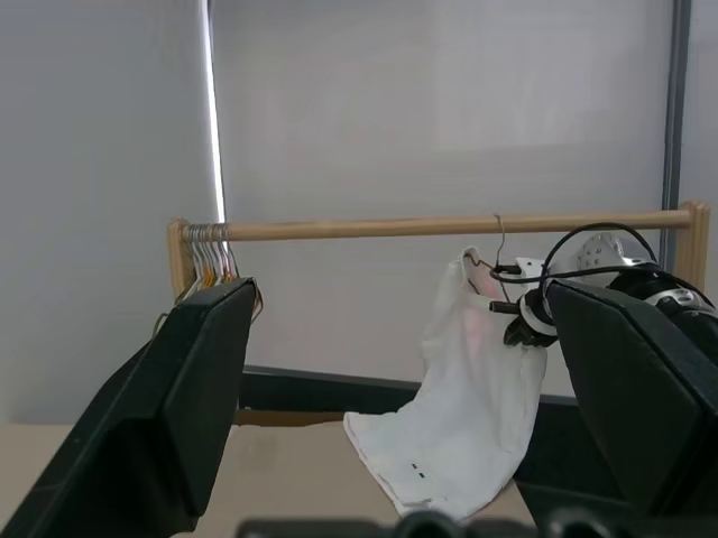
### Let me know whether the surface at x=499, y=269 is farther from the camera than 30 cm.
Yes

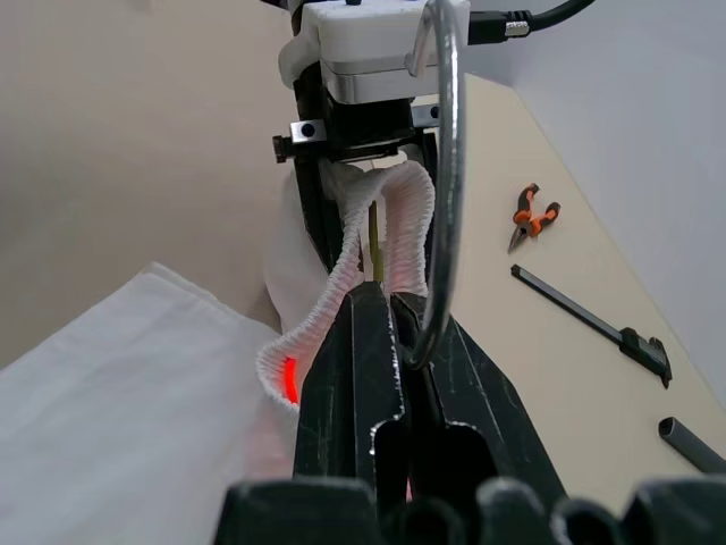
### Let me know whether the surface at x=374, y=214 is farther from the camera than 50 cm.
No

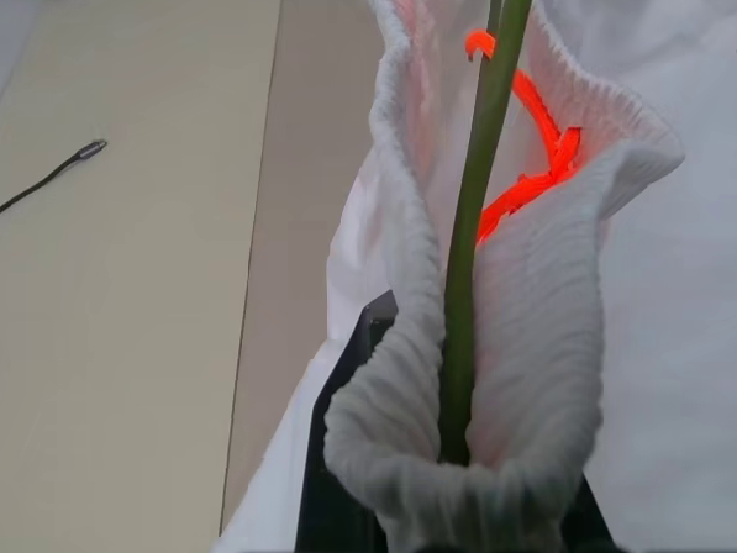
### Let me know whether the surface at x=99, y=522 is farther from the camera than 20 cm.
Yes

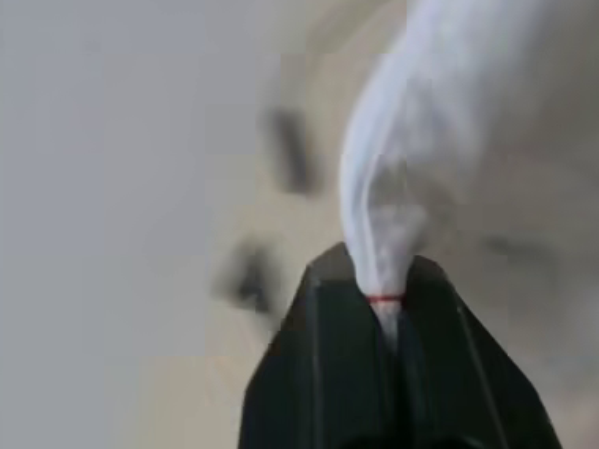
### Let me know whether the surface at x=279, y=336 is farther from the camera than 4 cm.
Yes

